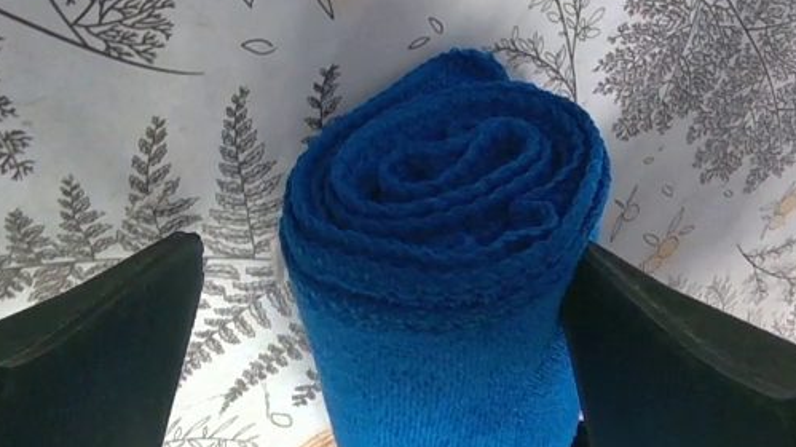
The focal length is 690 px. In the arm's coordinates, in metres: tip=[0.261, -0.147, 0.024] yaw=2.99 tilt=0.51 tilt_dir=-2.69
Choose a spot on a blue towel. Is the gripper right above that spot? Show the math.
Blue towel: at (449, 185)
Going straight down, the gripper lands at: (377, 249)
Gap right in the picture ≈ 0.010 m
Gap up in the picture ≈ 0.022 m
Picture right, in the arm's axes = (cos(yaw), sin(yaw)) = (cos(2.99), sin(2.99)) = (-0.989, 0.151)
Picture up, in the arm's axes = (-sin(yaw), cos(yaw)) = (-0.151, -0.989)
Move = gap right · picture right + gap up · picture up = 0.010 · (-0.989, 0.151) + 0.022 · (-0.151, -0.989) = (-0.013, -0.020) m
Target = tip + move = (0.261, -0.147) + (-0.013, -0.020) = (0.248, -0.167) m
Distance to move = √((-0.013)² + (-0.020)²) = 0.024 m
Lined up (within 0.02 m)? 0.024 ≥ 0.02, so no
